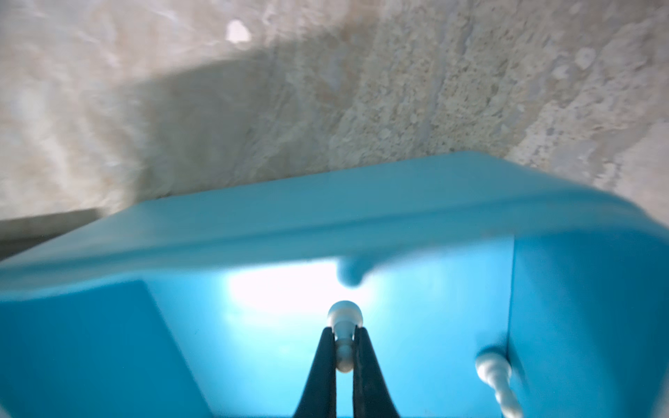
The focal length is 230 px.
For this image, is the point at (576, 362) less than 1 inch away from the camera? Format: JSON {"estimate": false}
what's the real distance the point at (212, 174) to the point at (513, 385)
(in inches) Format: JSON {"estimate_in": 6.8}
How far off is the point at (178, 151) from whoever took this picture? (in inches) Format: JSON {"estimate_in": 4.1}
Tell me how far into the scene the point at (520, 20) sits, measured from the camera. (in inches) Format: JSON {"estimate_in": 3.1}
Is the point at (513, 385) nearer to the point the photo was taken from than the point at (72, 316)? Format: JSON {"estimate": false}
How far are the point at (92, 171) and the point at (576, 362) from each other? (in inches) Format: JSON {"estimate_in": 8.0}
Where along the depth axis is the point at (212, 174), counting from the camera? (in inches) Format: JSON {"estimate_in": 4.2}
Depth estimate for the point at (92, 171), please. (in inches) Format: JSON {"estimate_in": 4.4}
